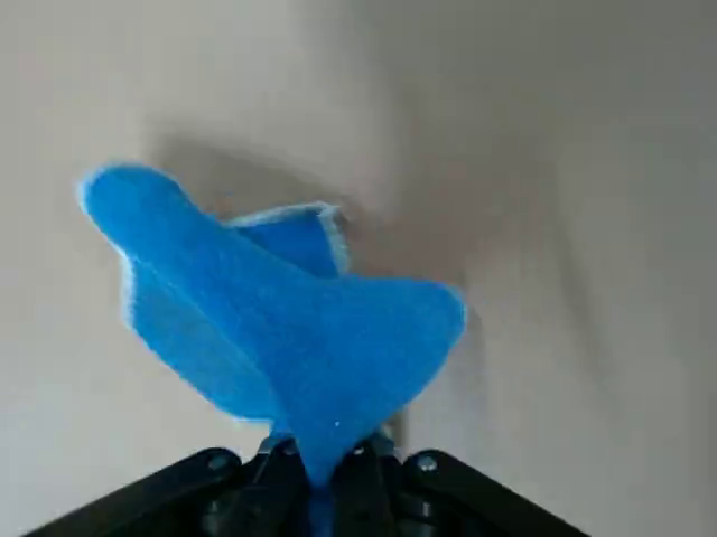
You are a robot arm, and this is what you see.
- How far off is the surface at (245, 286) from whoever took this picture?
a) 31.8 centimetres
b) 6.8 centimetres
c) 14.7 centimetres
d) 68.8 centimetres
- c
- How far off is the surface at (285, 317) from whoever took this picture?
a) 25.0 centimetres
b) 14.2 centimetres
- b
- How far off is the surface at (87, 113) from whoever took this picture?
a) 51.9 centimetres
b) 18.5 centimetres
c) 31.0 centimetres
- b
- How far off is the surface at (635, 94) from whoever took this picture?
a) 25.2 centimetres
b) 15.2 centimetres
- b
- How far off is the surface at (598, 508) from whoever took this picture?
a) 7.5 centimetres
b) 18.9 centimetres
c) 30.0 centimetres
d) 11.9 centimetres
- b
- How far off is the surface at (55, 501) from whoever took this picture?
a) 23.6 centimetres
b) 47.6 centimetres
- a
